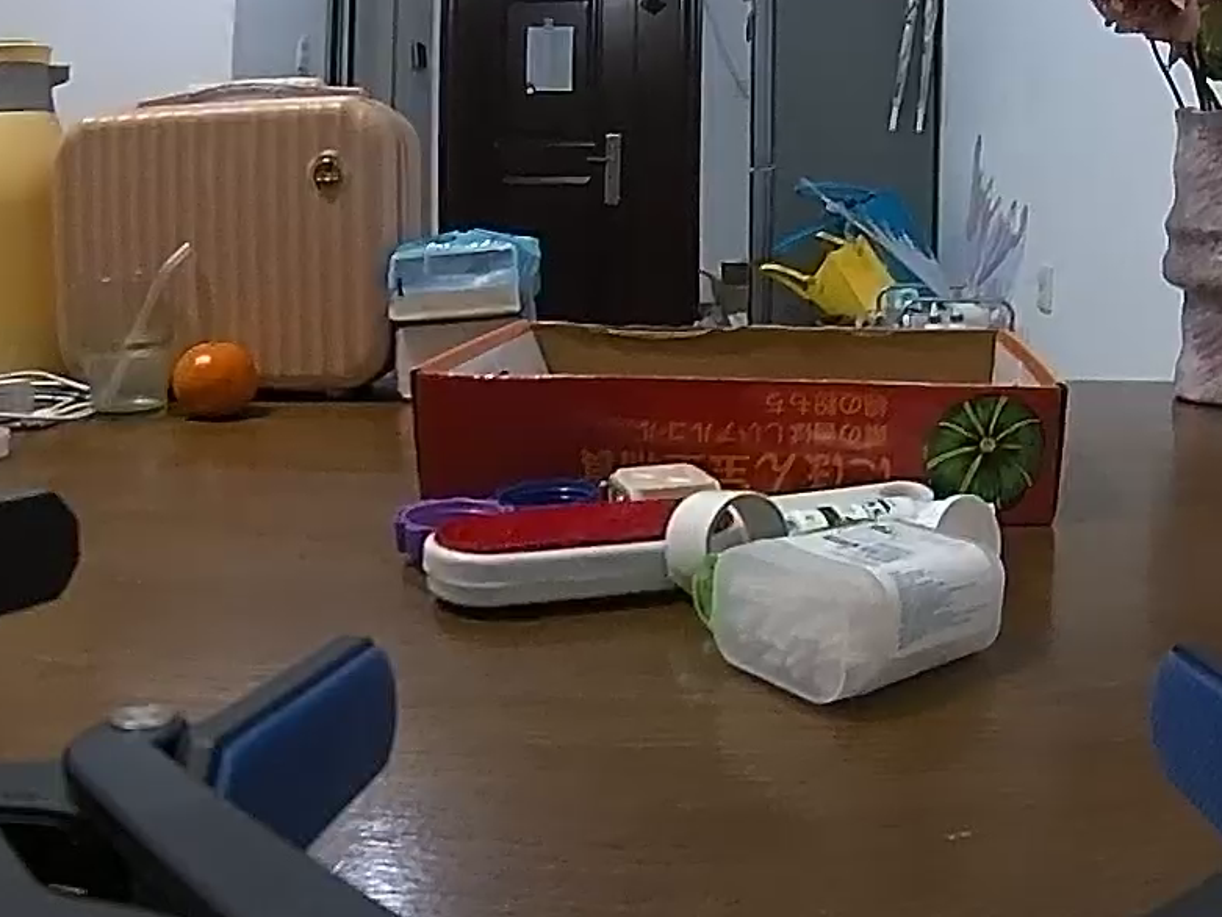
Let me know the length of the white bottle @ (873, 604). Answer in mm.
100
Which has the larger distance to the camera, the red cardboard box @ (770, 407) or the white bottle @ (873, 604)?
red cardboard box
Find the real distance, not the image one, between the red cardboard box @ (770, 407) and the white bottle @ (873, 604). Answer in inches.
8.4
